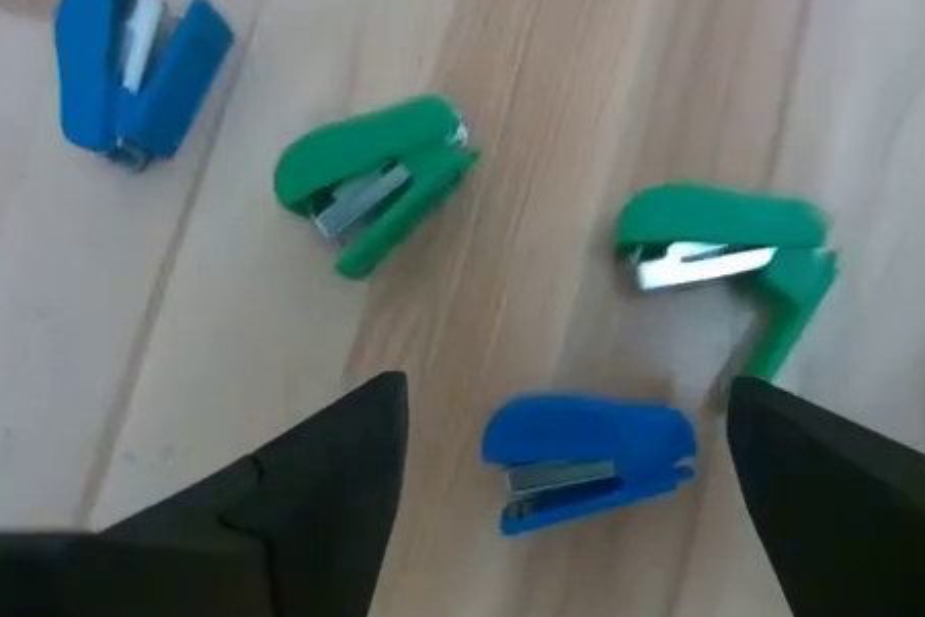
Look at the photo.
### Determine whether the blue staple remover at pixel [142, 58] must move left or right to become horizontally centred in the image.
Right

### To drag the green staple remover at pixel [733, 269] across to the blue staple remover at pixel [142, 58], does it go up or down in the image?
Up

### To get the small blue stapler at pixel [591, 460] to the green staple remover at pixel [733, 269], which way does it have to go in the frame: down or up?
Up

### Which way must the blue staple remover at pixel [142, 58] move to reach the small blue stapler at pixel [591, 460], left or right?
Right

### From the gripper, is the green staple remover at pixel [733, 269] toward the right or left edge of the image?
Right

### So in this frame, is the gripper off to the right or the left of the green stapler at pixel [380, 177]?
Right

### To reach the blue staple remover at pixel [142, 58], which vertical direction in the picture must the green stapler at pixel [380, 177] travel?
Up

